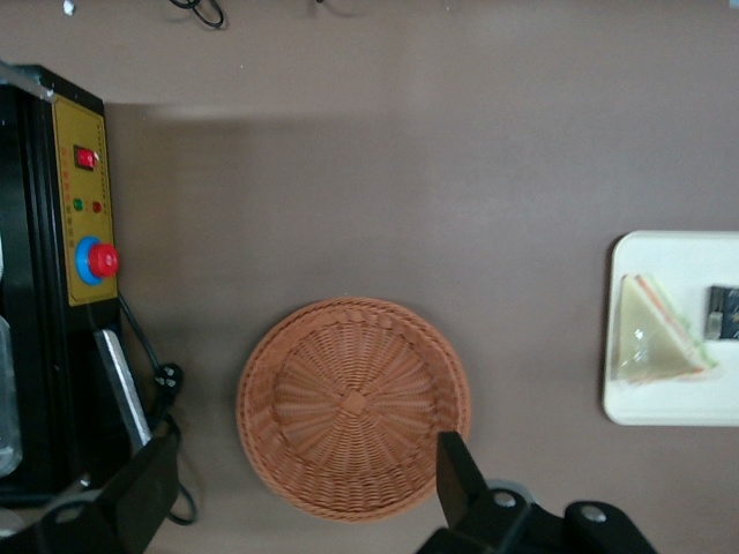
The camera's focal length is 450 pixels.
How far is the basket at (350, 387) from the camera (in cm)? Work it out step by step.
Real size: about 29.2 cm
Opposite edges: (292, 504), (410, 312)
Apparent size = sqrt((410 - 292)^2 + (504 - 312)^2) = 225 px
Depth = focal length * real size / apparent size = 450 * 29.2 / 225 = 58.4 cm
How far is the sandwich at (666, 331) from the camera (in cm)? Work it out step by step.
Real size: about 11.8 cm
Opposite edges: (666, 293), (666, 377)
Apparent size = 377 - 293 = 84 px
Depth = focal length * real size / apparent size = 450 * 11.8 / 84 = 63.2 cm
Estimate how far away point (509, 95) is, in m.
0.582
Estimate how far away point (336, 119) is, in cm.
58.3
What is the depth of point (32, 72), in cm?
45.2
